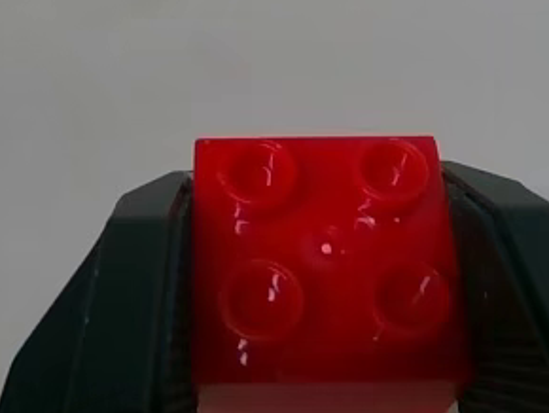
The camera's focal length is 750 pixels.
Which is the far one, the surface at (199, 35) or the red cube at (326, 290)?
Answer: The more distant is the surface at (199, 35).
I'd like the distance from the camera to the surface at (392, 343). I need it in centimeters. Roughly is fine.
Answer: I'd say 8cm.
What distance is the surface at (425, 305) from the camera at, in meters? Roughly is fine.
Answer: The surface at (425, 305) sits about 0.08m away.
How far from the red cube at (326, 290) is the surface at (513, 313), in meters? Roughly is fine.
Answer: That's roughly 0.02m.
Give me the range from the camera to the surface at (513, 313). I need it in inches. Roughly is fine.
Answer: Maybe 3in.
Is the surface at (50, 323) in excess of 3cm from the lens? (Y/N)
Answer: Y
